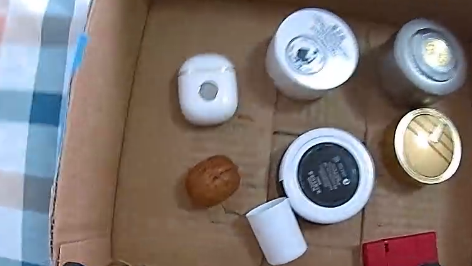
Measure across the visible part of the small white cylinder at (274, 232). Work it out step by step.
Physical size ≈ 3.2 cm
Opposite edges: (257, 241), (298, 222)
Size in the image = √((298 - 257)² + (241 - 222)²) = 45 px
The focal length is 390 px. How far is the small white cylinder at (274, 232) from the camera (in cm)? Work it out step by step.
Distance = focal length × physical size / size in the image = 390 × 3.2 / 45 = 27.7 cm
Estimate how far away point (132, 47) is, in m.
0.289
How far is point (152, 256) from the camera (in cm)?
28.4
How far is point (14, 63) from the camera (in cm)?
30.0
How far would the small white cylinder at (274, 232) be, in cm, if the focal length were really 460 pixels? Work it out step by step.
Distance = focal length × physical size / size in the image = 460 × 3.2 / 45 = 32.7 cm
